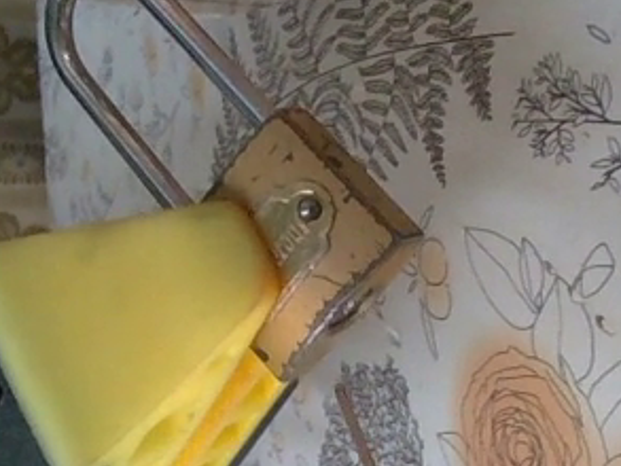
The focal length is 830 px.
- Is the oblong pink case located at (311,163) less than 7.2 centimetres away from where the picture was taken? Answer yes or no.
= not in view
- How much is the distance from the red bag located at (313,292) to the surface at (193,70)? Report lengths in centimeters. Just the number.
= can't see any red bag
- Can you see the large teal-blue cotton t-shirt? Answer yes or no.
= no
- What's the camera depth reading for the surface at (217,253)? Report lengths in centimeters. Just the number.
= 11.3
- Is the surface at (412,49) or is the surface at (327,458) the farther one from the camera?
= surface at (327,458)
